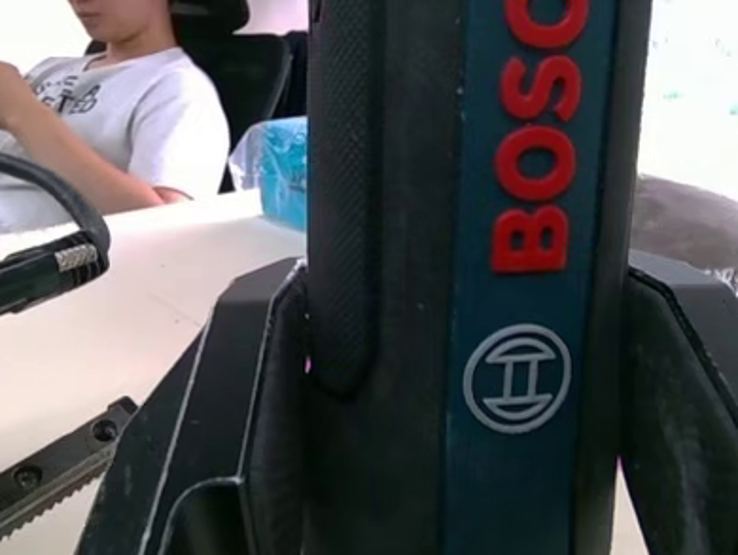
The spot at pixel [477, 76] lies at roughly 6.5 cm from the camera.
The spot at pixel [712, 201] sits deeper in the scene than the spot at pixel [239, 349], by 39.3 cm.
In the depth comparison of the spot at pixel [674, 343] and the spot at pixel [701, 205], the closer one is the spot at pixel [674, 343].
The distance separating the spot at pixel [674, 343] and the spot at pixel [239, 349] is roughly 4.2 cm.
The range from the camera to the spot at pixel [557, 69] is 6.6 cm.
